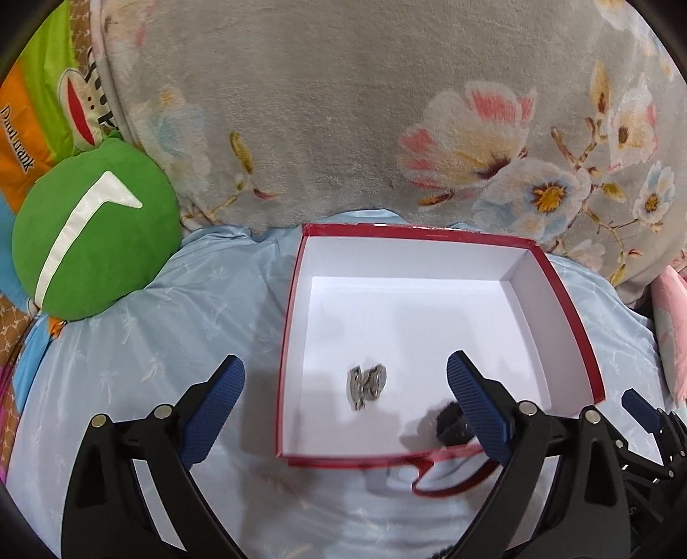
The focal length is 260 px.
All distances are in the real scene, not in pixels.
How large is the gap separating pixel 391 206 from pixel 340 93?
0.19m

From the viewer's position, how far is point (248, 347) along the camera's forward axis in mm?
293

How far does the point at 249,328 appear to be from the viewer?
0.31 m

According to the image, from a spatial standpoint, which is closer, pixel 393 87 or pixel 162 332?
pixel 393 87

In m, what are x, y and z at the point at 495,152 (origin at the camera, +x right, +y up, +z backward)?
(0.206, 0.171, -0.284)

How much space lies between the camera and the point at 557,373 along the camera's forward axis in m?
0.24

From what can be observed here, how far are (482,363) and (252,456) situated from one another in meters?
0.28

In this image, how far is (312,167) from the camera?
1.140 feet

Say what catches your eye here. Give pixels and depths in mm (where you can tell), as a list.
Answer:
- silver metal watch (366, 385): 256 mm
- black watch (449, 426)
- grey floral blanket (344, 108): 271 mm
- green round cushion (95, 232)
- red box (571, 318)

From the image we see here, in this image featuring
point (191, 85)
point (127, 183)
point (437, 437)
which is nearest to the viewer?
point (437, 437)

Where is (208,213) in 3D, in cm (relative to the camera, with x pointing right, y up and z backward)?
(-24.3, 11.9, -42.3)

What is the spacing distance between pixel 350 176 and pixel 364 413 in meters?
0.30

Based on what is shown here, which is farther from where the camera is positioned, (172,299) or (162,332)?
(172,299)

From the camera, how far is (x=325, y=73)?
0.771 feet

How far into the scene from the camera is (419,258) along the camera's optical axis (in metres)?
0.34

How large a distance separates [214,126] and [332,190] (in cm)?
20.2

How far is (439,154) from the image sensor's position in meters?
0.30

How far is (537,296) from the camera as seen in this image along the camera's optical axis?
301 mm
